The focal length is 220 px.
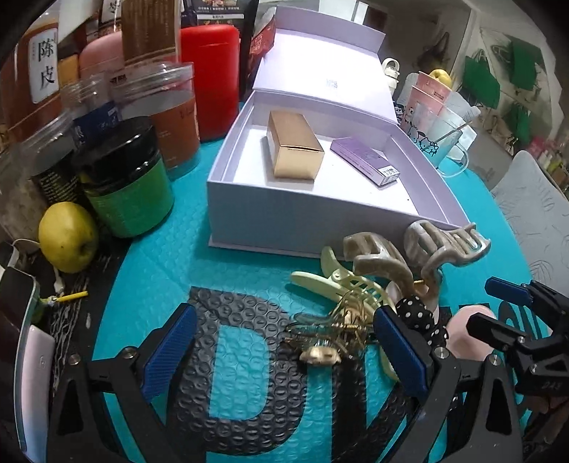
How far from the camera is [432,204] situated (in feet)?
0.683

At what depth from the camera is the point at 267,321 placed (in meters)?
0.130

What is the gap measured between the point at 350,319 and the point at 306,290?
41 millimetres

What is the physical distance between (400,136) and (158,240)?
332mm

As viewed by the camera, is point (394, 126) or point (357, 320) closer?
point (357, 320)

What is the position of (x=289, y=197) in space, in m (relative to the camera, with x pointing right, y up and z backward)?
(0.003, 0.019, -0.125)

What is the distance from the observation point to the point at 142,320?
11.2 cm

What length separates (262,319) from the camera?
130 millimetres

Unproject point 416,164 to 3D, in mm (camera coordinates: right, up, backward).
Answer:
(170, 89, -240)

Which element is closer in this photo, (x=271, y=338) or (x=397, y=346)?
(x=397, y=346)

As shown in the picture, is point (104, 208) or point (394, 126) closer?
point (104, 208)

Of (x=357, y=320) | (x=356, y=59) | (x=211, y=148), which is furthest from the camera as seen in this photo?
(x=356, y=59)

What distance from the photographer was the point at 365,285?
137 mm

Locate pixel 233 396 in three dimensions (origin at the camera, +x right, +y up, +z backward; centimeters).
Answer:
(-2.8, -9.1, -9.5)

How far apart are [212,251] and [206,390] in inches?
3.79

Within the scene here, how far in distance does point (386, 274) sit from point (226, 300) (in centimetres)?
10.0

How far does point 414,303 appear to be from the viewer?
0.389ft

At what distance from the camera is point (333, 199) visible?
0.125m

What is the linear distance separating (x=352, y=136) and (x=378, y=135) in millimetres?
44

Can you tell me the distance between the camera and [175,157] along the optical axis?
186 millimetres

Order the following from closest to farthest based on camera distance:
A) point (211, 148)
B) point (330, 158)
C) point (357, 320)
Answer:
point (357, 320) → point (211, 148) → point (330, 158)

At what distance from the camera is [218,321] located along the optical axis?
4.88 inches

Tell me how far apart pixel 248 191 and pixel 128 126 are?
0.367ft
